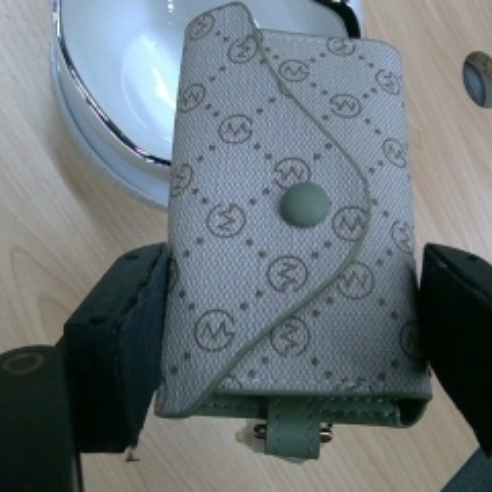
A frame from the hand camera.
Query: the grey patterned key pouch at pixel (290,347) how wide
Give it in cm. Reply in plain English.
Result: Width-wise, the grey patterned key pouch at pixel (290,347) comes in at 5 centimetres.
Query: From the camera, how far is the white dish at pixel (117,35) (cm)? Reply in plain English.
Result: The white dish at pixel (117,35) appears at a camera distance of 22 centimetres.
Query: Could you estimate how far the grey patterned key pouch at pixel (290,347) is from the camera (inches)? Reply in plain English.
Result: The grey patterned key pouch at pixel (290,347) has a depth from the camera of 3 inches.
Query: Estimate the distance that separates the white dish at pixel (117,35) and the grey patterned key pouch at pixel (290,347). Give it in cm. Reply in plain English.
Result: Straight-line distance, the white dish at pixel (117,35) to the grey patterned key pouch at pixel (290,347): 20 centimetres.
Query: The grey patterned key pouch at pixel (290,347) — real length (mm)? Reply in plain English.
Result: The overall length of the grey patterned key pouch at pixel (290,347) works out to 94 millimetres.
